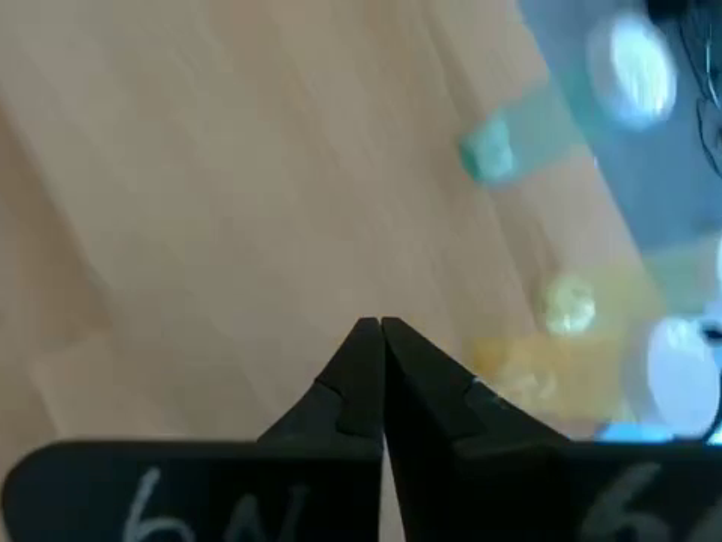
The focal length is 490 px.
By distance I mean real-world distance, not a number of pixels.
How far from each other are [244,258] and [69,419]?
16.1 cm

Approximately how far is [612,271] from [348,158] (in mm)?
97

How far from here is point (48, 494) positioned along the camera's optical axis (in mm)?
34

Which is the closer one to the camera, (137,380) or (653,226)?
(137,380)

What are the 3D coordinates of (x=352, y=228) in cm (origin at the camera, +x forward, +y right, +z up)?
(14.7, -0.3, 1.3)

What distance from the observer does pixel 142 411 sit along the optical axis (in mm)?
239

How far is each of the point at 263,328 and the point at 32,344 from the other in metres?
0.162

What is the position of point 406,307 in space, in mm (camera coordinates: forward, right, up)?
(151, 14, -11)

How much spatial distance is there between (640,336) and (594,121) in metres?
0.061

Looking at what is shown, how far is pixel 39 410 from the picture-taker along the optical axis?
0.217 metres

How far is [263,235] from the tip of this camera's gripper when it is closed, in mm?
46

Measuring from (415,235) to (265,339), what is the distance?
60mm

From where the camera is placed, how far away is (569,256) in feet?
0.626

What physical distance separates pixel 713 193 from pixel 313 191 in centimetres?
232.9

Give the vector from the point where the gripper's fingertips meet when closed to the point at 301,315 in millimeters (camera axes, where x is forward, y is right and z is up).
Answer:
(24, -19, 6)

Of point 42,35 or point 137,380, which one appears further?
point 137,380

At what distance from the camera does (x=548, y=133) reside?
15.2 centimetres

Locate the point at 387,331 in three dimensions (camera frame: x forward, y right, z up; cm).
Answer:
(10.4, 0.5, -1.3)

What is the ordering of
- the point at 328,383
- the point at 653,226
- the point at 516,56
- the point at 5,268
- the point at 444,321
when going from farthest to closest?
the point at 653,226, the point at 5,268, the point at 516,56, the point at 444,321, the point at 328,383

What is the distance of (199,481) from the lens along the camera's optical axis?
3.4 cm

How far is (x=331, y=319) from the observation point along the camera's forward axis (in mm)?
138

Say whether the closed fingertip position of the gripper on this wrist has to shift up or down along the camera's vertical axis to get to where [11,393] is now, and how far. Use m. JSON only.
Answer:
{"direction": "down", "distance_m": 0.039}

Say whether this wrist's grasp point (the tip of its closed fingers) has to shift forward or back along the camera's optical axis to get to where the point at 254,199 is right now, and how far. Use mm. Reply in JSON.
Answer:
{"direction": "forward", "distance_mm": 24}

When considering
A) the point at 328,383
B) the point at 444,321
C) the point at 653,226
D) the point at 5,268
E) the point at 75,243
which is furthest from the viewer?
the point at 653,226

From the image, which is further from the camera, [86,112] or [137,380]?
[137,380]

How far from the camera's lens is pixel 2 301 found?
21.8 centimetres

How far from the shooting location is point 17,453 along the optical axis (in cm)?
21.0
